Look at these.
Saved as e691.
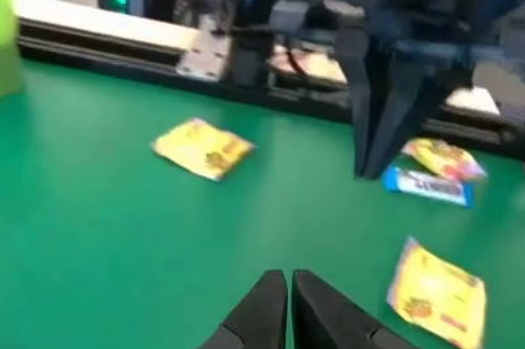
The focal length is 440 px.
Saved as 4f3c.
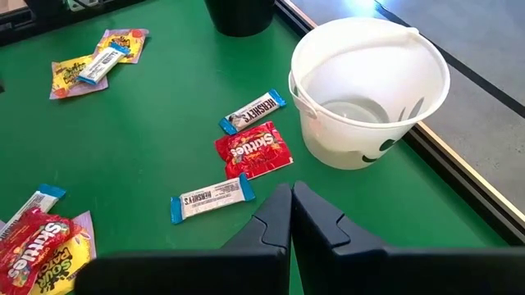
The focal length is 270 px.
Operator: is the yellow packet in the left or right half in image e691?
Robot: Right
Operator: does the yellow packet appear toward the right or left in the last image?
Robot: Left
